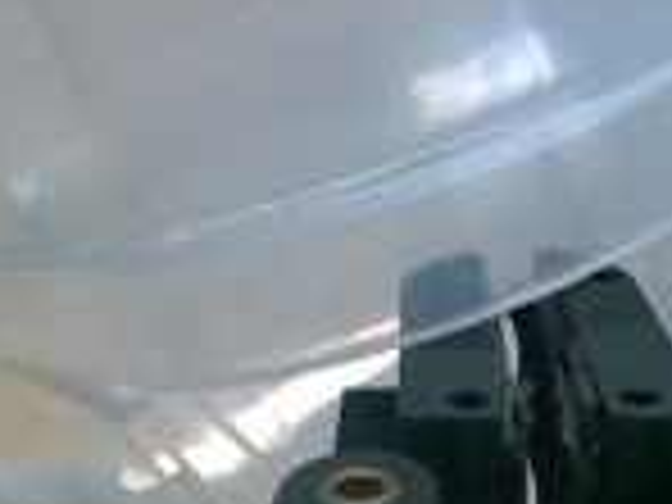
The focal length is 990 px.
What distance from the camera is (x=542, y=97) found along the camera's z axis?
9.4cm

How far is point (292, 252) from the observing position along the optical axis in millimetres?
89

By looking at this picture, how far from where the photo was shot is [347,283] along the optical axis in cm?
9.1

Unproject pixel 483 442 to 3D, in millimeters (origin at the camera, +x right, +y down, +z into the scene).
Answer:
(13, 16, 83)

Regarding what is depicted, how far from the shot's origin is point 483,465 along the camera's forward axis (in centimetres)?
8.3

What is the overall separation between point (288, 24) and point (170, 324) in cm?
2.9

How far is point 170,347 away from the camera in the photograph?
0.091 m

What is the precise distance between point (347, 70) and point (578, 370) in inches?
1.35

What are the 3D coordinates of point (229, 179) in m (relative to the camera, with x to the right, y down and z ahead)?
(-0.009, -0.006, 0.091)

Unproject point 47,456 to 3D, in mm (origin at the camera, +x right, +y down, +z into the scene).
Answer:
(-89, 64, 312)

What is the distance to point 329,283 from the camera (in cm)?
9.0

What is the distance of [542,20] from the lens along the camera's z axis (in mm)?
95

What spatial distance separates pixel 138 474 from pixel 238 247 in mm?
236

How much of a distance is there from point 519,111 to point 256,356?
0.034 meters

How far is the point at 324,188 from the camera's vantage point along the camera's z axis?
9.0 cm

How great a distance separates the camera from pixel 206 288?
0.088 meters
